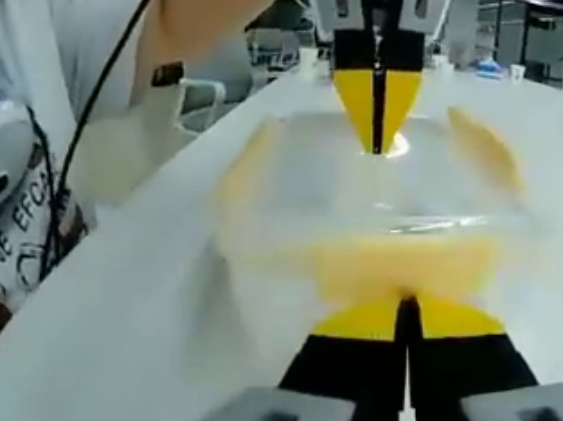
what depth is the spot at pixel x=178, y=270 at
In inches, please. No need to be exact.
Estimated at 10 in.
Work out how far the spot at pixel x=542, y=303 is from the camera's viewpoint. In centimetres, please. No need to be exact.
Maybe 19 cm.
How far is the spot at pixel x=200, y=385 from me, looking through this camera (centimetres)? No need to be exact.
It's 17 cm away.
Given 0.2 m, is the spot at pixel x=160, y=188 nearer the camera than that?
no
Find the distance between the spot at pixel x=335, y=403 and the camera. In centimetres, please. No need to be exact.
Depth: 7 cm.
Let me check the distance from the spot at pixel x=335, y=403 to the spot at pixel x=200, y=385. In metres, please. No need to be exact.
~0.12 m
